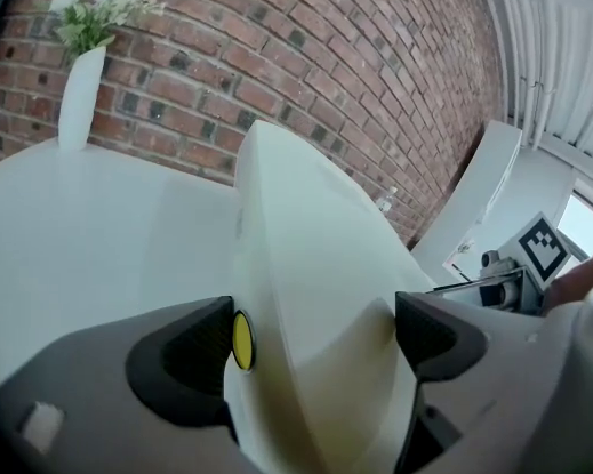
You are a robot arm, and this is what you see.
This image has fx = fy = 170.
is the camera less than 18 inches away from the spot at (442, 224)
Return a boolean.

false

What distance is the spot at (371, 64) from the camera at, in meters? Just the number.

0.321

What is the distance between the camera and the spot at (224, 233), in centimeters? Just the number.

28.6

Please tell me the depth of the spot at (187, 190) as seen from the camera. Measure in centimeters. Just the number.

32.5

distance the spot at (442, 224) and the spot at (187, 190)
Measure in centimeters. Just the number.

140.6

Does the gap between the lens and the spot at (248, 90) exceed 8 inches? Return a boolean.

true

